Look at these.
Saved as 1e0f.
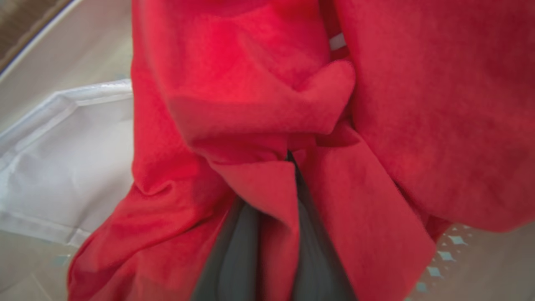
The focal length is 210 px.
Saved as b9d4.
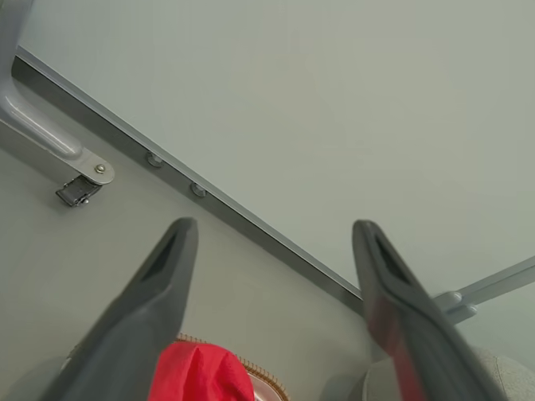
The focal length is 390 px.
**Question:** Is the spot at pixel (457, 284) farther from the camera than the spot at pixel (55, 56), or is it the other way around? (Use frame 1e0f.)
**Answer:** the spot at pixel (55, 56)

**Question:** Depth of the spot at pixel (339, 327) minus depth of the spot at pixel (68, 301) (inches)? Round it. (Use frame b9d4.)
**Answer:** 14 in

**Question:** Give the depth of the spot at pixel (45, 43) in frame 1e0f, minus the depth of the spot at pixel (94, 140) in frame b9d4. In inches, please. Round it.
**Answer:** -19 in

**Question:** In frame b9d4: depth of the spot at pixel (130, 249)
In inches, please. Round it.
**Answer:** 24 in

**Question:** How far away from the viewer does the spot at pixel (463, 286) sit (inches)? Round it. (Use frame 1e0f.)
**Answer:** 4 in

